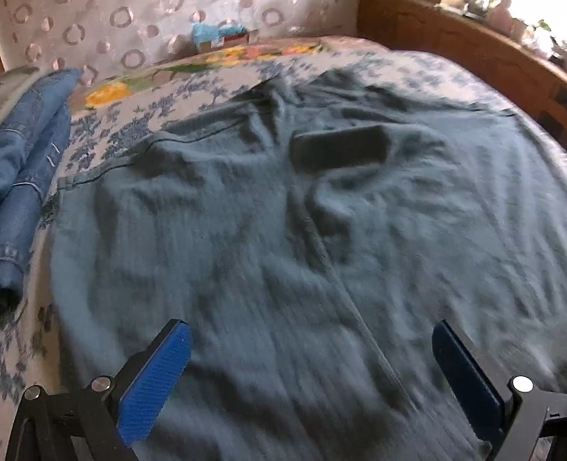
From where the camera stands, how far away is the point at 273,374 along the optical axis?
0.340 ft

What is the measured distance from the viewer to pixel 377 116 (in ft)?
0.70

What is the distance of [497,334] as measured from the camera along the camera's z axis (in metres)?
0.11

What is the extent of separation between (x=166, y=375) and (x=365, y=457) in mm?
80

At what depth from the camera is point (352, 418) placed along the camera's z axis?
92 millimetres

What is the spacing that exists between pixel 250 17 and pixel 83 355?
1.94 meters

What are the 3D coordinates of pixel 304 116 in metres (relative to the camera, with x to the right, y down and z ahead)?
(0.015, -0.087, 0.211)

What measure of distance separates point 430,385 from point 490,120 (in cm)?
26.9

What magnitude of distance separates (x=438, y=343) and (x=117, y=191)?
20.0 cm

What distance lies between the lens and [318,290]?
12.7cm

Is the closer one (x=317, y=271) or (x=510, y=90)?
(x=317, y=271)

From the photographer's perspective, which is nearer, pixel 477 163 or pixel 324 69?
pixel 477 163

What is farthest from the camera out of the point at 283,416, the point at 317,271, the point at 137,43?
the point at 137,43

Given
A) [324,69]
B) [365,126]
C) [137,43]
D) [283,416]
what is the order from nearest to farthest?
[283,416] → [365,126] → [324,69] → [137,43]

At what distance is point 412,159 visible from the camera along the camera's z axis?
0.577 feet

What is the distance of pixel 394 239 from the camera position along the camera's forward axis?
14.1cm

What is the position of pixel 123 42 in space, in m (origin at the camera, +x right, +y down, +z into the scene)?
(-0.985, -1.123, 1.269)

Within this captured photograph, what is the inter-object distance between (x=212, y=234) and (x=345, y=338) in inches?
3.26

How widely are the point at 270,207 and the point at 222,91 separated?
0.571ft

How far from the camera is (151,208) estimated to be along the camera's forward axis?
0.521ft

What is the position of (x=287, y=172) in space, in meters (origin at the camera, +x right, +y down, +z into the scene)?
(0.002, -0.035, 0.174)

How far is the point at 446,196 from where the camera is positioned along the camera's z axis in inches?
6.24

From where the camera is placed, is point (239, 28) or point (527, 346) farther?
point (239, 28)
